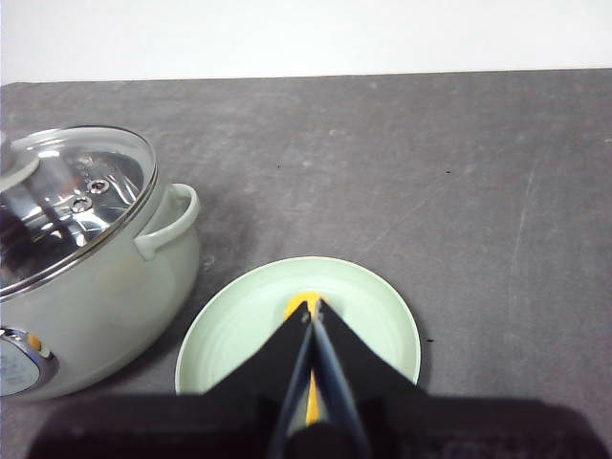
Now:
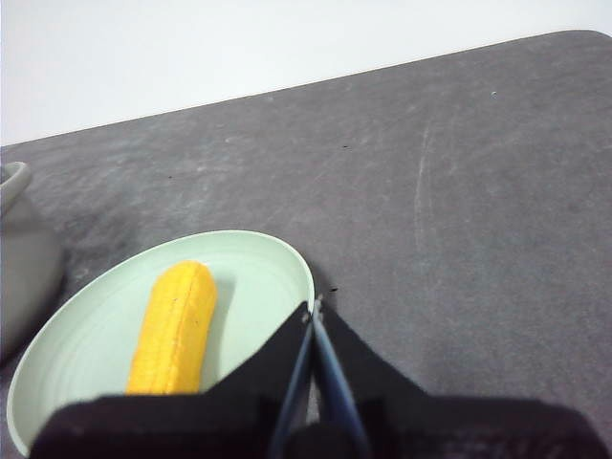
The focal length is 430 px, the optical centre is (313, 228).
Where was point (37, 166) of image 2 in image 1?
[150, 118]
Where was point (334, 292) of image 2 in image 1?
[430, 343]
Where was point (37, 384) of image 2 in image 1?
[193, 373]
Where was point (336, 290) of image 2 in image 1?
[432, 341]
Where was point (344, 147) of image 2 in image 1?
[447, 174]
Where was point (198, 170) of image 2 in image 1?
[304, 165]
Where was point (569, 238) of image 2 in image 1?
out of view
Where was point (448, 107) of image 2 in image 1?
[557, 148]
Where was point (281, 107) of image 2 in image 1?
[385, 100]
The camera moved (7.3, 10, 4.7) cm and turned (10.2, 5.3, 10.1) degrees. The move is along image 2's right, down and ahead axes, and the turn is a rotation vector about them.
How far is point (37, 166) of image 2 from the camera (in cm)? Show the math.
In image 1: (150, 118)
Lens distortion: small
Without the rotation = (150, 118) rotated by (-10.2, -5.3, -10.1) degrees = (97, 228)
Parallax in y = 228 − 166 = 62 px
Pixels from centre = 228 − 228 = 0 px
Depth = (focal length × move down − pixels from centre × move ahead) ÷ parallax = (430 × 10 − 0 × 4.7) ÷ 62 = (4300 − 0) ÷ 62 = 4300 ÷ 62 = 69.4 cm
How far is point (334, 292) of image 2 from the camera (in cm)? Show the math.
In image 1: (430, 343)
Lens distortion: small
Without the rotation = (430, 343) rotated by (-10.2, -5.3, -10.1) degrees = (420, 405)
Parallax in y = 405 − 292 = 113 px
Pixels from centre = 405 − 228 = 177 px
Depth = (focal length × move down − pixels from centre × move ahead) ÷ parallax = (430 × 10 − 177 × 4.7) ÷ 113 = (4300 − 831.9) ÷ 113 = 3468.1 ÷ 113 = 30.7 cm
